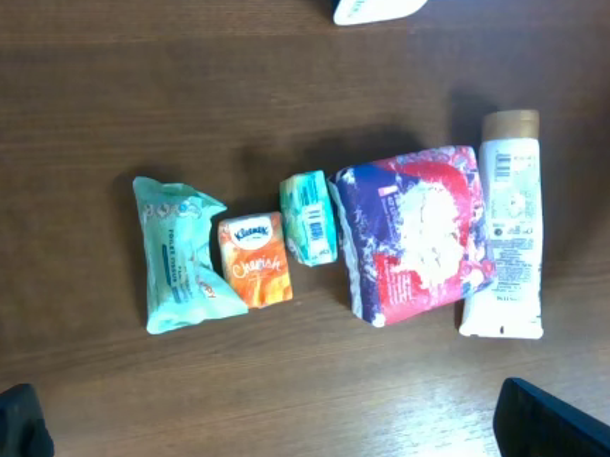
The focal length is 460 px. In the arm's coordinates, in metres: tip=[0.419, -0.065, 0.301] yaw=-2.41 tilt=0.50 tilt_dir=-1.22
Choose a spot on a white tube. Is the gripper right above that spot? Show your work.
White tube: pixel (501, 313)
Going straight down, the gripper lands at: (202, 289)
Gap right in the image ≈ 0.282 m
Gap up in the image ≈ -0.027 m
Image right, in the arm's axes = (cos(yaw), sin(yaw)) = (cos(-2.41), sin(-2.41)) = (-0.744, -0.668)
Image up, in the arm's axes = (-sin(yaw), cos(yaw)) = (0.668, -0.744)
Move = gap right × image right + gap up × image up = 0.282 × (-0.744, -0.668) + (-0.027) × (0.668, -0.744) = (-0.228, -0.168) m
Goal = tip + move = (0.419, -0.065) + (-0.228, -0.168) = (0.191, -0.233) m
Length of the move = √((-0.228)² + (-0.168)²) = 0.283 m
Lined up (within 0.02 m)? 0.283 ≥ 0.02, so no
